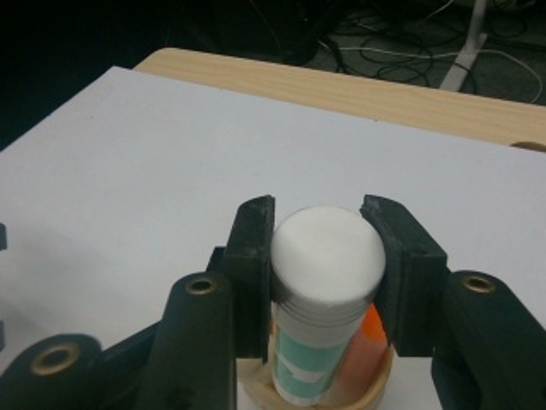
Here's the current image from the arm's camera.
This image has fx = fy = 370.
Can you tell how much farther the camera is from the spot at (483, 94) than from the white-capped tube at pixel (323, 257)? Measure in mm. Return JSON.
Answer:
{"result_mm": 1195}
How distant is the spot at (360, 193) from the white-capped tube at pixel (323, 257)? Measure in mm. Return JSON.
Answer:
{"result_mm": 242}
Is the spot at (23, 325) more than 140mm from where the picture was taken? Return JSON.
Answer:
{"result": true}
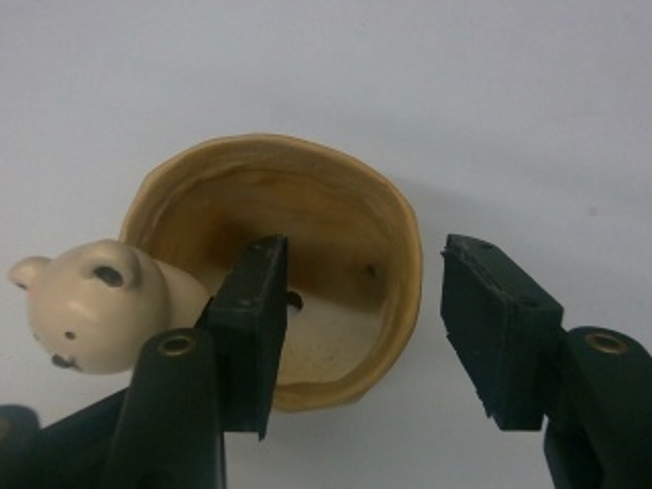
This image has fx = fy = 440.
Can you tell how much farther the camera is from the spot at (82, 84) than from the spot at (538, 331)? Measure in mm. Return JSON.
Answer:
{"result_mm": 144}
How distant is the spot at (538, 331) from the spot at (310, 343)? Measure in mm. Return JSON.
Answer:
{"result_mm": 114}
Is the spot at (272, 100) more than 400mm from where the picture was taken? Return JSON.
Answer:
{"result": false}
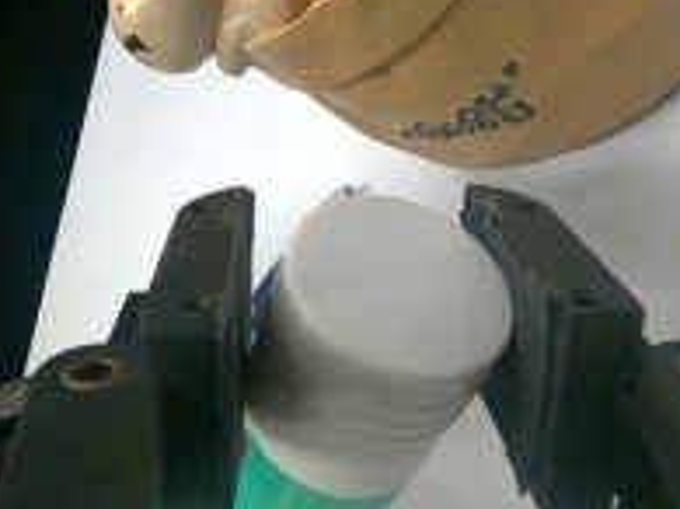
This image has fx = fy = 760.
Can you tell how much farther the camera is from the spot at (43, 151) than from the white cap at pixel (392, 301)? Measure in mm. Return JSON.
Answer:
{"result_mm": 1029}
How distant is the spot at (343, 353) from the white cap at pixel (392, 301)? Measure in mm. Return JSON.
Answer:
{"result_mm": 9}
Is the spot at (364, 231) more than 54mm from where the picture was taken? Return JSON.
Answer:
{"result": true}
